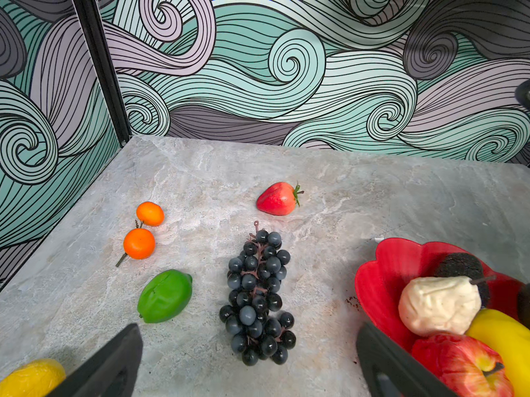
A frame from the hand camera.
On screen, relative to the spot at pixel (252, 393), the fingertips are higher.
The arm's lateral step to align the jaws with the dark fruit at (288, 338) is 44 mm right.
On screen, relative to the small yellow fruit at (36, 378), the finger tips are higher.
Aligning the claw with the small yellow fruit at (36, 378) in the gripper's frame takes 185 mm left and 126 mm down.
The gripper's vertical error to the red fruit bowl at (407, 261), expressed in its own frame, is 130 mm down.
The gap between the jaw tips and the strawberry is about 311 mm.
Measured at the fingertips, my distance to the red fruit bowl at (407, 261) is 327 mm.
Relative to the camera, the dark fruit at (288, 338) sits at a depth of 256 mm.
